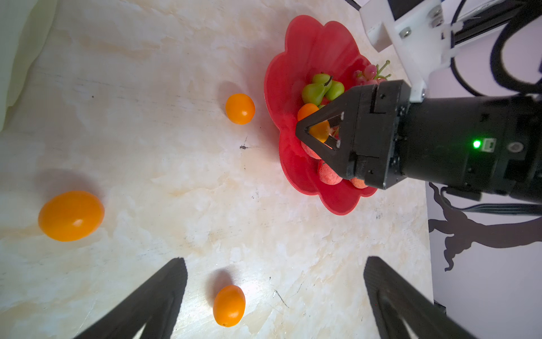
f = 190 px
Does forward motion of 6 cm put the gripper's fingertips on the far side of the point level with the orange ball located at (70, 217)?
yes

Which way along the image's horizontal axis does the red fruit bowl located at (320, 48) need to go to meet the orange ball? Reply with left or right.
left

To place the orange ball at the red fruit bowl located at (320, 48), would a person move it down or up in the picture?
up

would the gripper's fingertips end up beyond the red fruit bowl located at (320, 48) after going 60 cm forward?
yes

